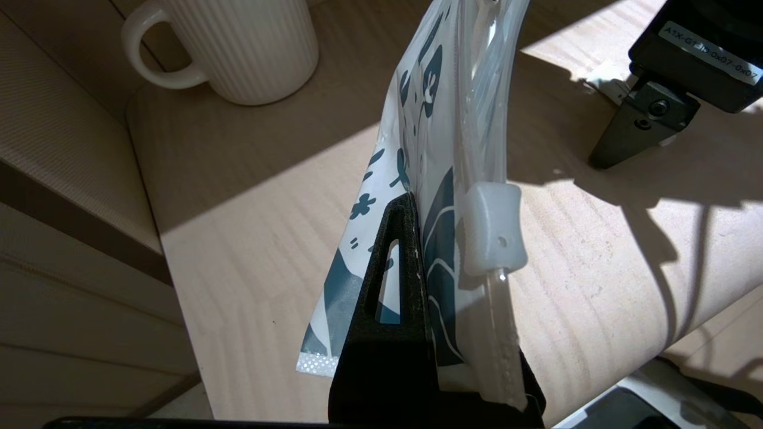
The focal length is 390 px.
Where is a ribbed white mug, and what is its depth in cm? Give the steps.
Pixel: (244, 47)
Edge pixels: (124, 53), (318, 53)
Apparent span = 318 - 124 = 194 px
Actual span ≈ 12.6 cm
Distance from the camera = focal length × actual span / apparent span = 390 × 12.6 / 194 = 25.3 cm
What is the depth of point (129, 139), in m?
0.299
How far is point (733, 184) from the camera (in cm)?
22.6
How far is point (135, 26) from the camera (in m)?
0.233
